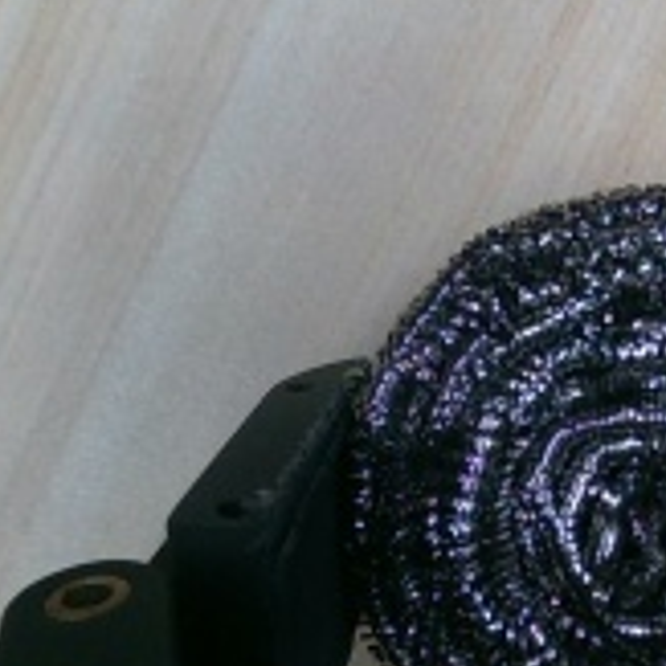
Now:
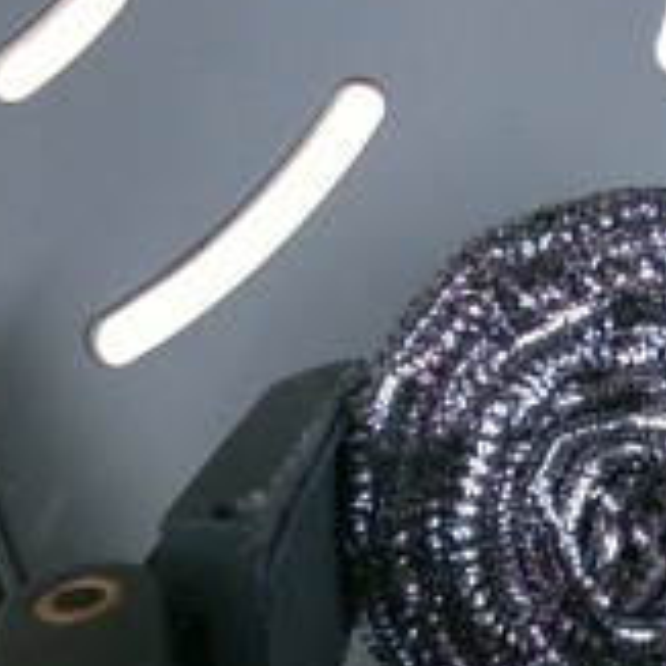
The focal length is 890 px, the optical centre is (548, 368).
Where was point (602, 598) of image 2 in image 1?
moved
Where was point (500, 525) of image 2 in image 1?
moved
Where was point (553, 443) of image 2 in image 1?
moved
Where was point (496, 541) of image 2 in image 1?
moved
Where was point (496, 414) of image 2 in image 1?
moved
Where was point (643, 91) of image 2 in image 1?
out of view
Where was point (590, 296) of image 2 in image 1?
moved
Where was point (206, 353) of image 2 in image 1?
out of view
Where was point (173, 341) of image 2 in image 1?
out of view
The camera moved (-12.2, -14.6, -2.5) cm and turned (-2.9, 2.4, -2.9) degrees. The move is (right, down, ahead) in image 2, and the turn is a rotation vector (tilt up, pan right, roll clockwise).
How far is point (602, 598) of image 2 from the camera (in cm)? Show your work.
Match in image 1: it moved, so can't triangulate
Estimated depth ~ 7.9 cm
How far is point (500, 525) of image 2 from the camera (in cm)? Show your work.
Match in image 1: it moved, so can't triangulate
Estimated depth ~ 7.9 cm
